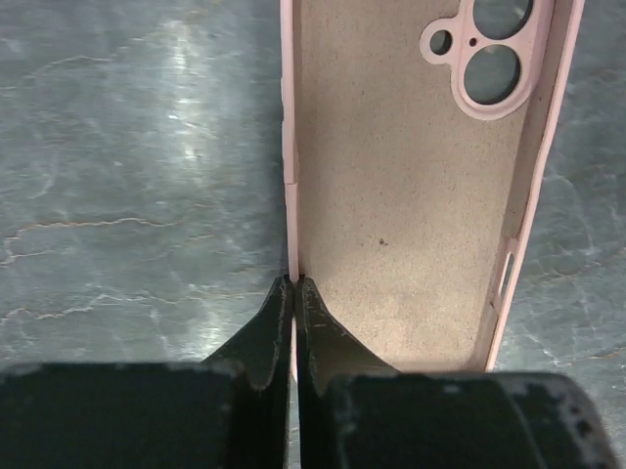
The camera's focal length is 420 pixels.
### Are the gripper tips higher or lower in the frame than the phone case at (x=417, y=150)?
The gripper tips are lower in the frame.

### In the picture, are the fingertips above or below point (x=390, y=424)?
The fingertips appear above point (x=390, y=424) in the picture.

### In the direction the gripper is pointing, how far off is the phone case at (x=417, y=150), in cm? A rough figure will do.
Approx. 2 centimeters.

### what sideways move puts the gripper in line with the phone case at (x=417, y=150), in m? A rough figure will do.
0.04 meters right, more or less.

